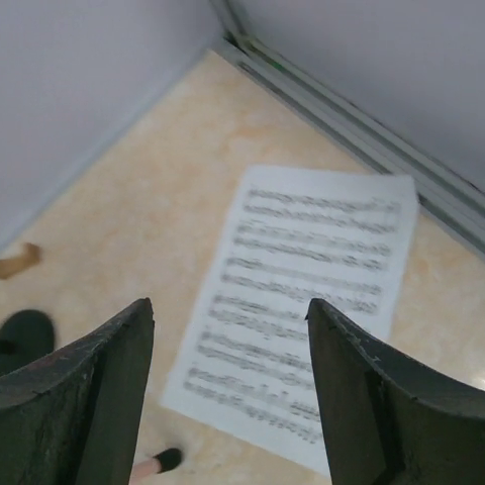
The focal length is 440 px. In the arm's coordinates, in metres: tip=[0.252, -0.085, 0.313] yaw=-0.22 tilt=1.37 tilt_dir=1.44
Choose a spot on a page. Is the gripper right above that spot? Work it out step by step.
Page: pixel (314, 243)
Spot straight below the gripper: (375, 408)
Error right in the picture ~ -0.038 m
Error up in the picture ~ 0.167 m
Picture right, in the arm's axes = (cos(yaw), sin(yaw)) = (cos(-0.22), sin(-0.22)) = (0.976, -0.218)
Picture up, in the arm's axes = (-sin(yaw), cos(yaw)) = (0.218, 0.976)
Move = error right * picture right + error up * picture up = -0.038 * (0.976, -0.218) + 0.167 * (0.218, 0.976) = (-0.001, 0.171) m
New position = tip + move = (0.252, -0.085) + (-0.001, 0.171) = (0.251, 0.086) m
Distance to move = sqrt((-0.001)**2 + 0.171**2) = 0.171 m
Lined up (within 0.02 m)? 0.171 >= 0.02, so no
